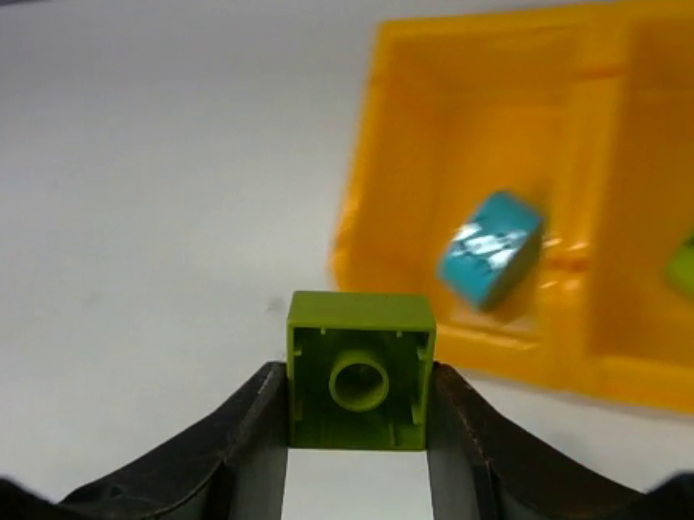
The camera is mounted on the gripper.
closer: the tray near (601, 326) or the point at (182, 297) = The tray near (601, 326).
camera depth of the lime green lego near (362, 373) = 5.6 inches.
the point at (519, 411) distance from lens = 13.5 inches.
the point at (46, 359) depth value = 21.7 inches.
